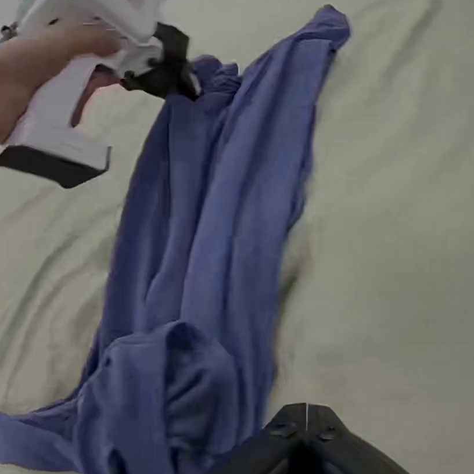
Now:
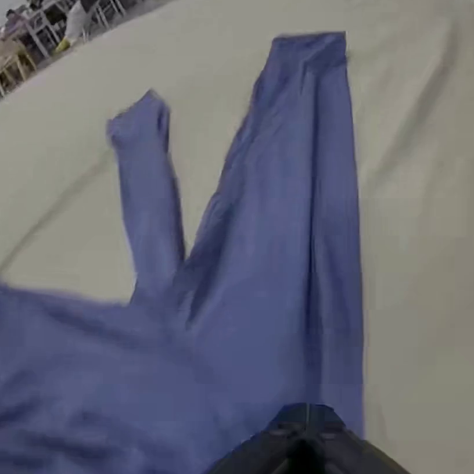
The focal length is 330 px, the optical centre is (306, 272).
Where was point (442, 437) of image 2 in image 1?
[470, 207]
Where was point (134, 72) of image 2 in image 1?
hidden
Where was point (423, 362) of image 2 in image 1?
[441, 161]
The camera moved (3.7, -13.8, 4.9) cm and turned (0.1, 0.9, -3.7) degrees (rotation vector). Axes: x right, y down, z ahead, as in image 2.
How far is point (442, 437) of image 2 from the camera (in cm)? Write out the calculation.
Same point in image 1: (470, 207)
Lens distortion: too large to triangulate
Estimated depth ≈ 17.2 cm
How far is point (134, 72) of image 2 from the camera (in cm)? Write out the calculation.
Same point in image 1: hidden, so can't triangulate
Estimated depth ≈ 49.7 cm
